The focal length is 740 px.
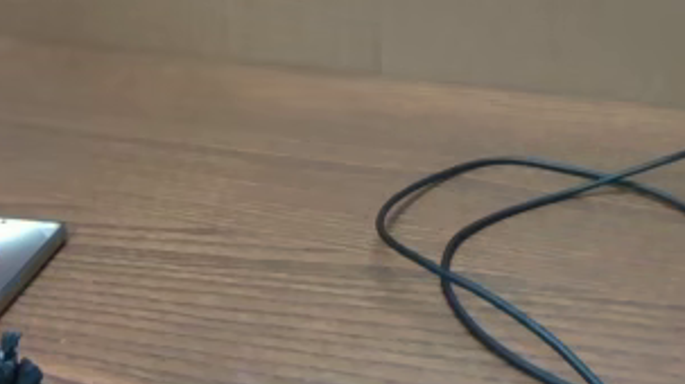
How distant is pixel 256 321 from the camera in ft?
1.25

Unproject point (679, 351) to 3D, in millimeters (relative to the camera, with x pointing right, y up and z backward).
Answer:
(163, -76, -356)

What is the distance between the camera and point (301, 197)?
48.1 cm

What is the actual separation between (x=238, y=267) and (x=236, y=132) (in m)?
0.17

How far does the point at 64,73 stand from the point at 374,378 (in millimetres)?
456

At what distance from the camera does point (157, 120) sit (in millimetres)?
579

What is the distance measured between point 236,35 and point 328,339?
0.38 meters

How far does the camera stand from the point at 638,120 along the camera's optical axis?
56.3 cm

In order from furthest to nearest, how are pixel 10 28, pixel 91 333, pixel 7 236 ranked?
1. pixel 10 28
2. pixel 7 236
3. pixel 91 333

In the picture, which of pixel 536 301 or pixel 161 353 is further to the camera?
pixel 536 301

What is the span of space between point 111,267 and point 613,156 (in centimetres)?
34.1

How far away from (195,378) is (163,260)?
95 millimetres

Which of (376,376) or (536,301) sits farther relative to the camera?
(536,301)

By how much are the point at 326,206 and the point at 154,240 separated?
0.348ft

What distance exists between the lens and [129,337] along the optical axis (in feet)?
1.23

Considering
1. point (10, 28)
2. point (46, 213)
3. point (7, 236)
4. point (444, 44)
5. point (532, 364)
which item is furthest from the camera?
point (10, 28)

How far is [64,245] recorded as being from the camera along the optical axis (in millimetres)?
443

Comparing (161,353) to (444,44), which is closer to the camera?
(161,353)

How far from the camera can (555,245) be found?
0.43 m

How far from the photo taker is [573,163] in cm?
51.0

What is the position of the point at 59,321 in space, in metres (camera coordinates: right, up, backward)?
(-0.142, -0.064, -0.386)

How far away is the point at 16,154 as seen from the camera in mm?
537

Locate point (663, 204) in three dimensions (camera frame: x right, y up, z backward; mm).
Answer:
(205, -8, -463)
